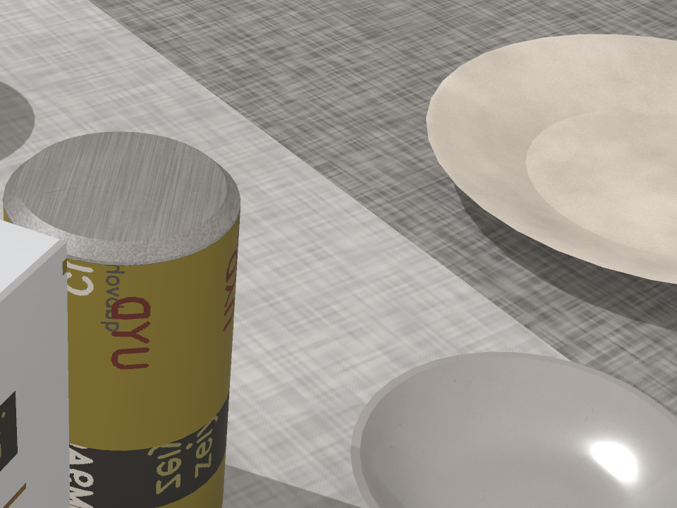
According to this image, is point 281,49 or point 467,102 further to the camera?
point 281,49

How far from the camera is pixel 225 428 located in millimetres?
486

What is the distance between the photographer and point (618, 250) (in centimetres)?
64.7

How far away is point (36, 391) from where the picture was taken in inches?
10.86

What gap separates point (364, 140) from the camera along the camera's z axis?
2.365ft

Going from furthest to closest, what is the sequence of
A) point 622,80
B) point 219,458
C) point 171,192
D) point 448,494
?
point 622,80, point 448,494, point 219,458, point 171,192

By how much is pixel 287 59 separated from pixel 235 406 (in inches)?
10.59

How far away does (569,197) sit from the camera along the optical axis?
68.7 cm

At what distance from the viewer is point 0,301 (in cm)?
25.4

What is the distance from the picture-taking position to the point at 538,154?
71.6cm

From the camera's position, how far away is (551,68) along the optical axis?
76.4 centimetres

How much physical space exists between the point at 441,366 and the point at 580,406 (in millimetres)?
50

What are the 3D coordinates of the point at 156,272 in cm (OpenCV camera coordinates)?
(-4.9, 0.5, 42.3)

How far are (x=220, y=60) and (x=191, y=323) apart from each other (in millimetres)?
353

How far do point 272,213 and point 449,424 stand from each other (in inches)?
6.11

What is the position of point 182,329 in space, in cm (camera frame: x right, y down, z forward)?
(-4.3, 2.1, 43.8)

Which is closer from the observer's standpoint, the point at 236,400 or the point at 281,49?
the point at 236,400
